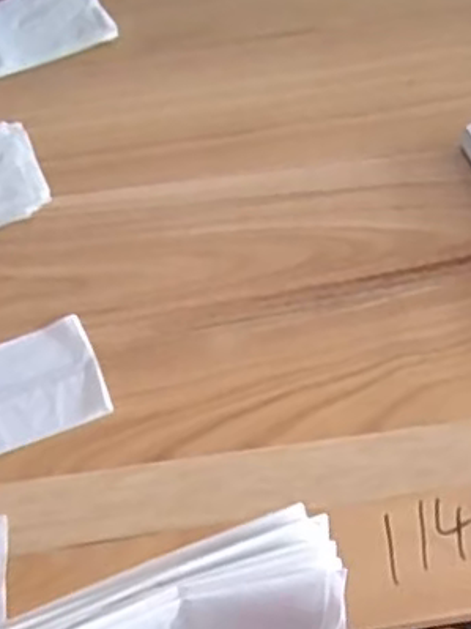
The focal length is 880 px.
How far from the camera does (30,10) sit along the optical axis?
0.73 metres

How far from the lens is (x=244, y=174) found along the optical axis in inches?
24.07

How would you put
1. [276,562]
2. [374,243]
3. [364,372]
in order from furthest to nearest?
[374,243], [364,372], [276,562]

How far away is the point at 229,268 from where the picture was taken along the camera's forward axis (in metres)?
0.56

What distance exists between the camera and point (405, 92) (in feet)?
2.14

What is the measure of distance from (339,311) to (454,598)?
0.605 feet

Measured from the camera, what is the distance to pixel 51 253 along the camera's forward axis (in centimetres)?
57.9

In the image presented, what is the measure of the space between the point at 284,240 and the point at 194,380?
0.12m

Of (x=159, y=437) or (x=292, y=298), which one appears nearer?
(x=159, y=437)

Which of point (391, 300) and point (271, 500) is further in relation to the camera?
point (391, 300)

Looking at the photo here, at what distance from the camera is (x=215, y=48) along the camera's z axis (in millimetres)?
688

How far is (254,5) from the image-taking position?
2.342 feet

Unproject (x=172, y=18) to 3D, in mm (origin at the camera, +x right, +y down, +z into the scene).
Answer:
(-51, -237, 716)

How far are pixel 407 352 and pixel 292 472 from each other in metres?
0.10

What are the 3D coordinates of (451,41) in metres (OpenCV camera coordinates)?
(0.162, -0.204, 0.673)

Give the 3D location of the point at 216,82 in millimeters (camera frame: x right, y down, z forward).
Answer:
(-14, -172, 662)

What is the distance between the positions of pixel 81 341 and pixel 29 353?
0.106 ft

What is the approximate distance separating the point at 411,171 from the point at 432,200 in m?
0.03

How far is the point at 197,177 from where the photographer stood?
60.9 centimetres

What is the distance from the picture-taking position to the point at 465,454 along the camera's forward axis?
18.94 inches

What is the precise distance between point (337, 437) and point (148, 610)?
31.2 cm

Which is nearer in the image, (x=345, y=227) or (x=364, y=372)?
(x=364, y=372)

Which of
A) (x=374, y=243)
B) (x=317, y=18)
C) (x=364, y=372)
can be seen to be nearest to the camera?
(x=364, y=372)
